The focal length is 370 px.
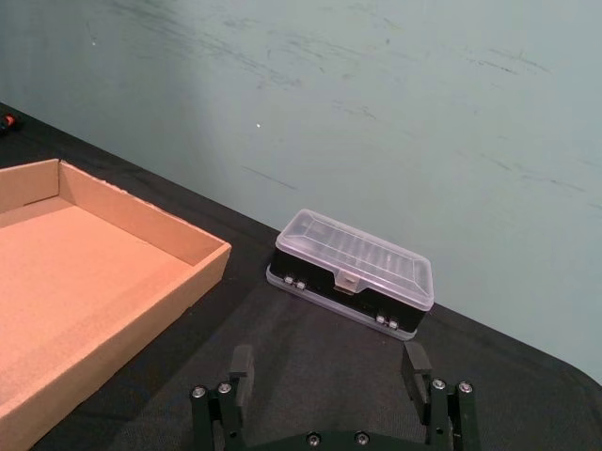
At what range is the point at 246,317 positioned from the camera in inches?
12.45

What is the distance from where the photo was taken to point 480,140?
1.919 ft

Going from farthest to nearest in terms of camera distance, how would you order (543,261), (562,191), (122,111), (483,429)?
(122,111) → (543,261) → (562,191) → (483,429)

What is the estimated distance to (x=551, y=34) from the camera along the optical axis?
509 mm

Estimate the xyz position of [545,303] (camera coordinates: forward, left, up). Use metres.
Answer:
(0.640, -0.426, -0.134)

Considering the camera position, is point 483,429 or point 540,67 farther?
point 540,67

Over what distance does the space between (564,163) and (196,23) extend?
0.67m

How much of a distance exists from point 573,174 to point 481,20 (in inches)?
10.58

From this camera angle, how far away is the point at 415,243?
26.97 inches

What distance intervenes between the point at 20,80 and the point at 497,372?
1102 millimetres

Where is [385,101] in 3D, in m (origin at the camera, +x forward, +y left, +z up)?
(0.615, -0.141, 0.209)

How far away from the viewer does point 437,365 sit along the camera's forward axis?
337 mm

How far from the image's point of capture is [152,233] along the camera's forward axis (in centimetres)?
35.7

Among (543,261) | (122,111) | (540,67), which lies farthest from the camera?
(122,111)

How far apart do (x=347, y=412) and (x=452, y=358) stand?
143mm

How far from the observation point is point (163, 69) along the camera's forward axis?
732 mm

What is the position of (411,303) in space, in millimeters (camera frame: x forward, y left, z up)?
(334, -100, -69)

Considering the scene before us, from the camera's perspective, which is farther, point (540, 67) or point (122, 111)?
point (122, 111)

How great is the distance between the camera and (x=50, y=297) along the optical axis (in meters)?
0.27

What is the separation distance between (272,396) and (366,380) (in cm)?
8.3

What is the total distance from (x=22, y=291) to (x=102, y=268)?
59mm

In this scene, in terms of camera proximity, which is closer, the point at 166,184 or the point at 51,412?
the point at 51,412

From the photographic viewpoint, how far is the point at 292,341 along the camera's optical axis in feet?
1.01
